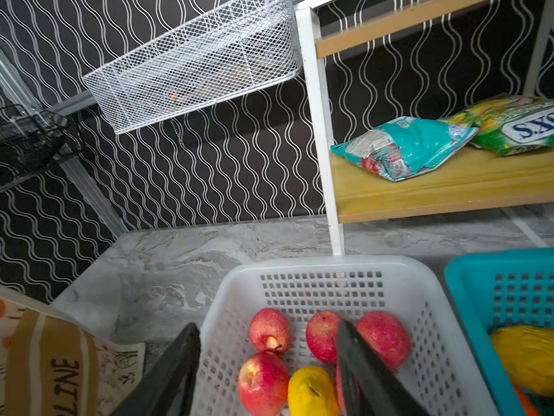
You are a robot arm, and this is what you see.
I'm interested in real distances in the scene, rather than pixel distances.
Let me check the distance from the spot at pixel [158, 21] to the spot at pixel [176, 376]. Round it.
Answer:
about 61 centimetres
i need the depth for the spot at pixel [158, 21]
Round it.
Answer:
about 46 centimetres
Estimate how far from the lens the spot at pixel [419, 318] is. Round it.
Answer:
about 26 centimetres
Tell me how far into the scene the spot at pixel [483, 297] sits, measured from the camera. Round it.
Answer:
about 26 centimetres
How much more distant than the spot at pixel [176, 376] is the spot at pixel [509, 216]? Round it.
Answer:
about 35 centimetres
